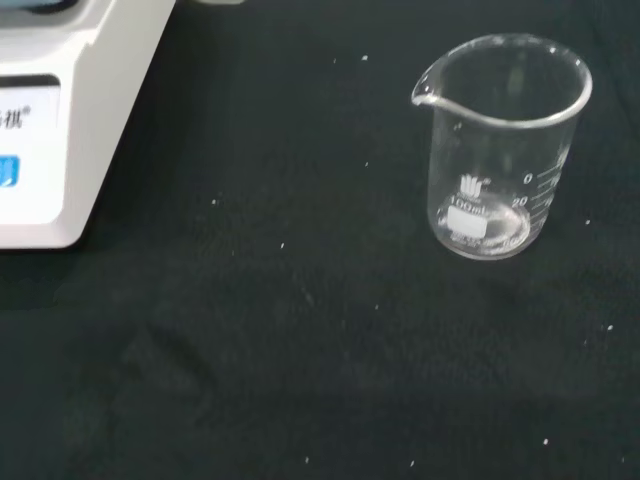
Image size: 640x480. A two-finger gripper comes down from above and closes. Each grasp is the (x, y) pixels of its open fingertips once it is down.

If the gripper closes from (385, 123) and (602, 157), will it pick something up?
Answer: Yes

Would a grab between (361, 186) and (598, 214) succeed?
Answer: No

